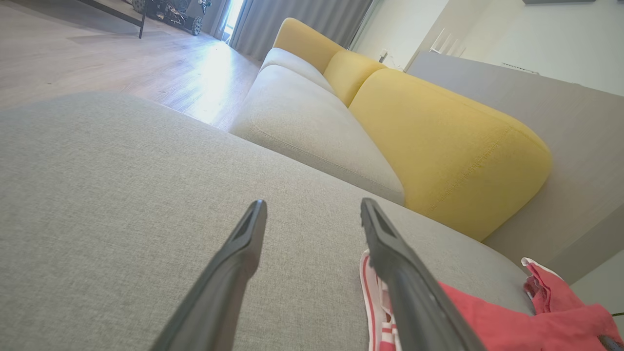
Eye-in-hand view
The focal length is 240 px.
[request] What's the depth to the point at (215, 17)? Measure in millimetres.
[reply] 2993
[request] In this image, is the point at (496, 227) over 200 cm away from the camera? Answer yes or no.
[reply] no
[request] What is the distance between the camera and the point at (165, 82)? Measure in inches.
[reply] 52.3
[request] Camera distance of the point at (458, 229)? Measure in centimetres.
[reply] 76.9
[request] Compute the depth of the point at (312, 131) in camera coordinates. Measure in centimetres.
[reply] 68.1
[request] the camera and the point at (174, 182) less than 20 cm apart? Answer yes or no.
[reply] no
